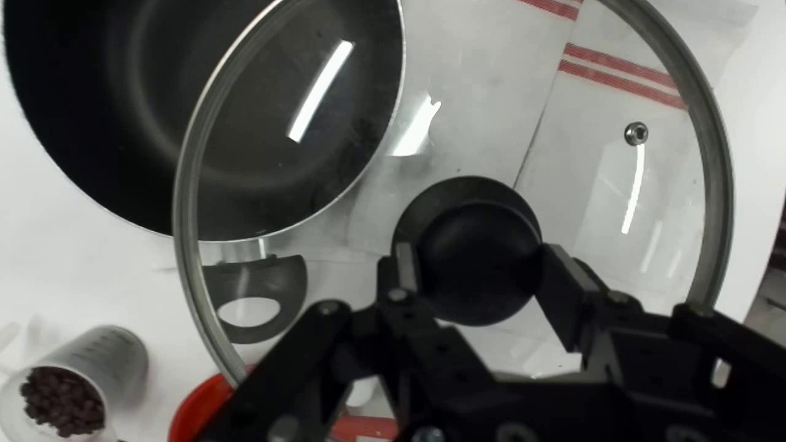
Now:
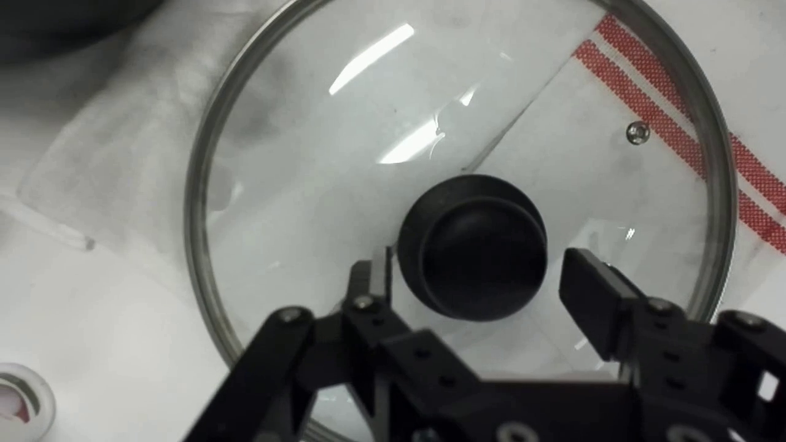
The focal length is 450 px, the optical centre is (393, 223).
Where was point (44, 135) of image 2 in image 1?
[329, 217]
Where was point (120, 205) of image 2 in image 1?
[374, 234]
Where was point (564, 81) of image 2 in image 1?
[560, 84]
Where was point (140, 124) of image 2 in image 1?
[370, 193]
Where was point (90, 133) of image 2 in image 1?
[350, 207]
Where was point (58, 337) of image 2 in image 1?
hidden
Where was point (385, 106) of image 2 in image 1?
[480, 133]
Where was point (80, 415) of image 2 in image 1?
hidden
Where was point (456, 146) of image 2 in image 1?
[521, 137]
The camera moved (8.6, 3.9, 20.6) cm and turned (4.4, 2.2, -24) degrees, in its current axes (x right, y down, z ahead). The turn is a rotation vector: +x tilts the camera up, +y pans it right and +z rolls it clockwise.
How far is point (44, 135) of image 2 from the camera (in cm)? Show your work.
In image 1: (329, 217)
Lens distortion: small
With the camera's turn undone = (329, 217) rotated by (-4.4, -2.2, 24) degrees = (313, 221)
Shift in x = 313 − 44 = 269 px
Pixels from centre = 313 − 393 = -80 px
Depth = (focal length × move right − pixels from centre × move ahead) ÷ shift = (450 × 8.6 − (-80) × 20.6) ÷ 269 = (3870 − (-1648)) ÷ 269 = 5518 ÷ 269 = 20.5 cm
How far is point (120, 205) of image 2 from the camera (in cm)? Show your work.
In image 1: (374, 234)
Lens distortion: small
With the camera's turn undone = (374, 234) rotated by (-4.4, -2.2, 24) degrees = (347, 255)
Shift in x = 347 − 120 = 227 px
Pixels from centre = 347 − 393 = -46 px
Depth = (focal length × move right − pixels from centre × move ahead) ÷ shift = (450 × 8.6 − (-46) × 20.6) ÷ 227 = (3870 − (-947.6)) ÷ 227 = 4817.6 ÷ 227 = 21.2 cm
